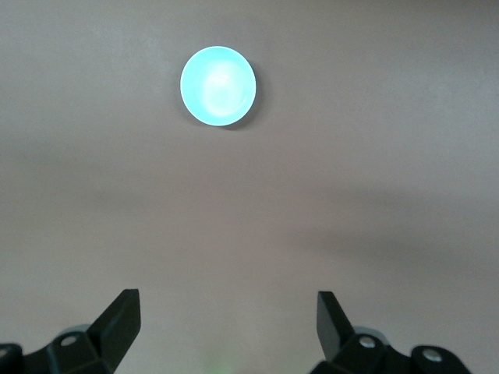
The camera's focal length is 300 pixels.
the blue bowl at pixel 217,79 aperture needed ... 4.7 in
